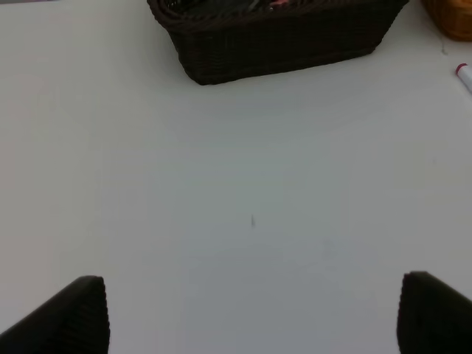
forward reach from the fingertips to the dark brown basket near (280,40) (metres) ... 0.39
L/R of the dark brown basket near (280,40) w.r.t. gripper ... right
